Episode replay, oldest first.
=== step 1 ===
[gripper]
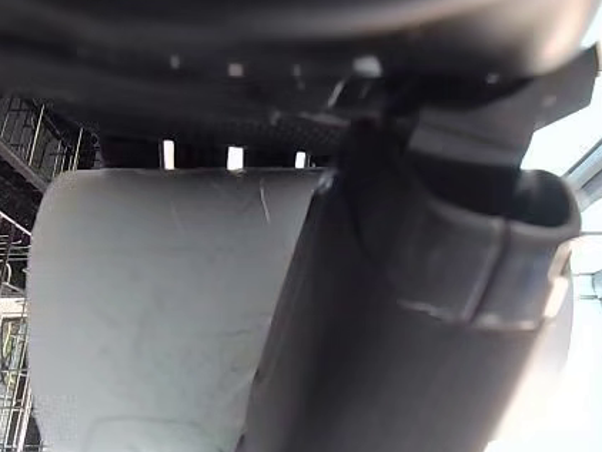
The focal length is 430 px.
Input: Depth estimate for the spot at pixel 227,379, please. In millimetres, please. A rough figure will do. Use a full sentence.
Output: The spot at pixel 227,379 appears at a camera distance of 83 millimetres.
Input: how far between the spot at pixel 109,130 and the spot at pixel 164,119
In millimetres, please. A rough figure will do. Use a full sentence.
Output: The distance of the spot at pixel 109,130 from the spot at pixel 164,119 is about 16 millimetres.
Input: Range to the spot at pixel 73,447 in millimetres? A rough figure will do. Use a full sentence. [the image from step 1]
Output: The distance between the lens and the spot at pixel 73,447 is 83 millimetres.
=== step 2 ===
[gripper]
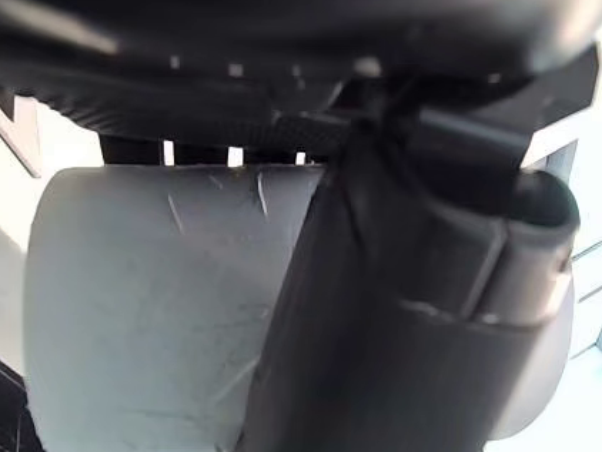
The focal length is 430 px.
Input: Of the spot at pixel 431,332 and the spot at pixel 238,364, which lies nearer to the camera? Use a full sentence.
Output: Of the spot at pixel 431,332 and the spot at pixel 238,364, nearest the camera position is the spot at pixel 431,332.
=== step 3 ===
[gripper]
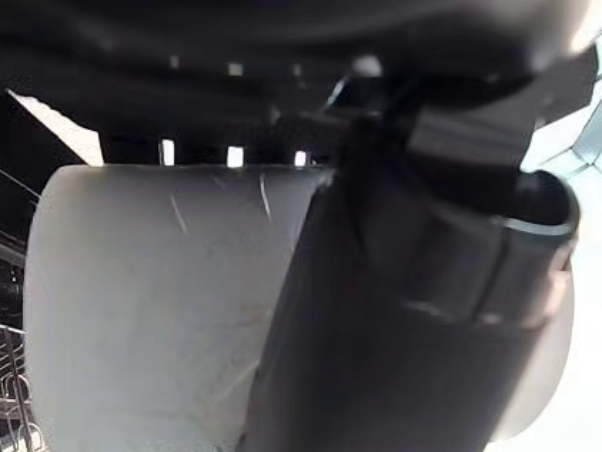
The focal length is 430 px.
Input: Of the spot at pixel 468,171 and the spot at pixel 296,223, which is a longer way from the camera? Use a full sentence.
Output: Between the spot at pixel 468,171 and the spot at pixel 296,223, the object deeper in the scene is the spot at pixel 296,223.
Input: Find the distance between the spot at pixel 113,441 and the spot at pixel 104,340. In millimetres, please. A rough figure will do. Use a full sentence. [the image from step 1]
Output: Going straight from the spot at pixel 113,441 to the spot at pixel 104,340 covers 21 millimetres.
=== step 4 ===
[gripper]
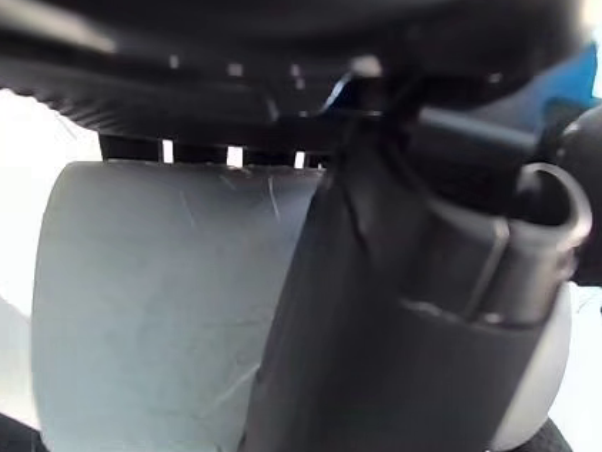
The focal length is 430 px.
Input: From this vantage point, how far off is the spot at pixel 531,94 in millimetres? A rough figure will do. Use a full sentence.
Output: Seen from the camera, the spot at pixel 531,94 lies at a depth of 55 millimetres.
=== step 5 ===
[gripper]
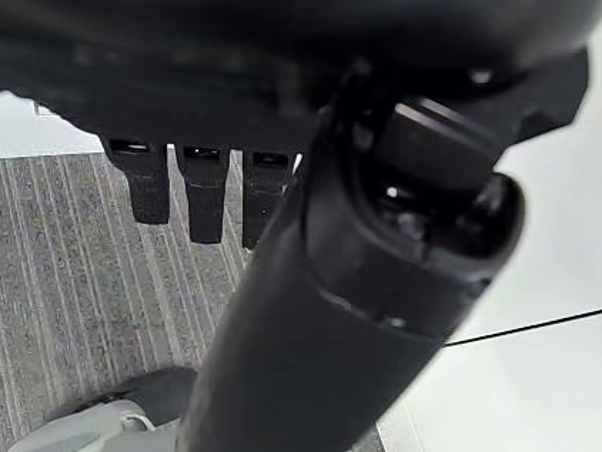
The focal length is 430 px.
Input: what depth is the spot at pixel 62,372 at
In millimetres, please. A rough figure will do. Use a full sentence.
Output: The depth of the spot at pixel 62,372 is 542 millimetres.
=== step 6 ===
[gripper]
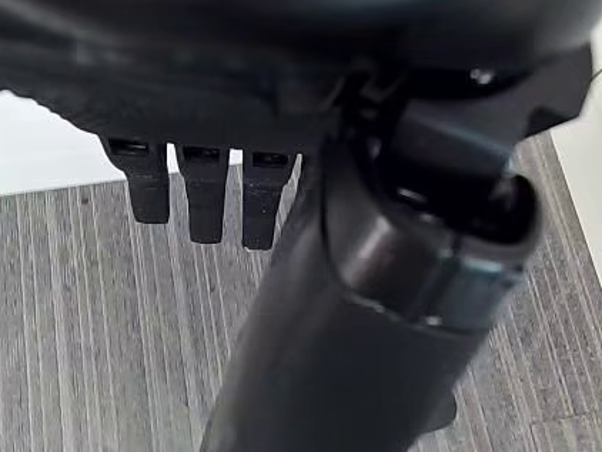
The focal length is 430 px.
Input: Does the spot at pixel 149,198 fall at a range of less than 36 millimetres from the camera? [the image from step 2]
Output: no
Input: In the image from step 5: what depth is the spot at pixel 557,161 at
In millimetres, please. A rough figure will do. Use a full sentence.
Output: The depth at the spot at pixel 557,161 is 390 millimetres.
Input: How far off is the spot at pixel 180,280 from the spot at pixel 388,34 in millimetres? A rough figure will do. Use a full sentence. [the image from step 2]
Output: As the crow flies, the spot at pixel 388,34 to the spot at pixel 180,280 is 56 millimetres.
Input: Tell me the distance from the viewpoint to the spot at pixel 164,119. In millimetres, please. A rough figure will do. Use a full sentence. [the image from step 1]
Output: The spot at pixel 164,119 appears at a camera distance of 70 millimetres.
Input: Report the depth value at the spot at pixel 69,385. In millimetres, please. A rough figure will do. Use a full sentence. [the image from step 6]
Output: The camera sees the spot at pixel 69,385 at a depth of 571 millimetres.
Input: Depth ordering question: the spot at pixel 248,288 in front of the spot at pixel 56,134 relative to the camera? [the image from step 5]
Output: yes
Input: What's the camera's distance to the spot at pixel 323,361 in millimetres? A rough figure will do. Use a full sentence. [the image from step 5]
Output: Relative to the camera, the spot at pixel 323,361 sits at a depth of 58 millimetres.
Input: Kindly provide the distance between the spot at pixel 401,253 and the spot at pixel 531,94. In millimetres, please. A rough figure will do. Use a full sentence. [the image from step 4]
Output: The segment joining the spot at pixel 401,253 and the spot at pixel 531,94 has a length of 26 millimetres.
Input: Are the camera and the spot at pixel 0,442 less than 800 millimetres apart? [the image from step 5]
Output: yes
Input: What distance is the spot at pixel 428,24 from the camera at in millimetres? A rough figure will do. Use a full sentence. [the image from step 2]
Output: From where the picture was taken, the spot at pixel 428,24 is about 45 millimetres away.
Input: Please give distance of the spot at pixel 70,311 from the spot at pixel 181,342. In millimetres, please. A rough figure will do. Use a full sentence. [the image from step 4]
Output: The direct distance between the spot at pixel 70,311 and the spot at pixel 181,342 works out to 22 millimetres.
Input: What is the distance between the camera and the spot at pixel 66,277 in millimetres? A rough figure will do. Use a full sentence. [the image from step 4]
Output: The camera sees the spot at pixel 66,277 at a depth of 79 millimetres.
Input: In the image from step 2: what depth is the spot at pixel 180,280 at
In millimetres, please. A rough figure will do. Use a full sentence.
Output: The spot at pixel 180,280 is at a depth of 81 millimetres.
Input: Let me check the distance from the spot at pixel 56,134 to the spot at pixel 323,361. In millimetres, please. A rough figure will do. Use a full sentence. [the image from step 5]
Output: The vector from the spot at pixel 56,134 to the spot at pixel 323,361 has a length of 670 millimetres.
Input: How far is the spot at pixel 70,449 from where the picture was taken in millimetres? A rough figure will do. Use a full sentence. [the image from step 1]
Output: The range from the camera to the spot at pixel 70,449 is 83 millimetres.
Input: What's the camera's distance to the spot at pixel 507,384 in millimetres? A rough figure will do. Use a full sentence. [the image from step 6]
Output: The estimated depth of the spot at pixel 507,384 from the camera is 608 millimetres.
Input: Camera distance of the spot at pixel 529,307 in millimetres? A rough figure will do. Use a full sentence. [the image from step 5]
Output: The spot at pixel 529,307 is at a depth of 435 millimetres.
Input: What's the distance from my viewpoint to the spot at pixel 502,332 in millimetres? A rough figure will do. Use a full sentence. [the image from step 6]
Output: From the look of it, the spot at pixel 502,332 is 631 millimetres from the camera.
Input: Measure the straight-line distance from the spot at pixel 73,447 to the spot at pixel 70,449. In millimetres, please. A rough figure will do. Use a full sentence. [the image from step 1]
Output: As the crow flies, the spot at pixel 73,447 to the spot at pixel 70,449 is 1 millimetre.
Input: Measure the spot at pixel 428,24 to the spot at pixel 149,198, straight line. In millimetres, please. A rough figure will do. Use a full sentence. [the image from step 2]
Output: The estimated distance from the spot at pixel 149,198 to the spot at pixel 428,24 is 61 millimetres.
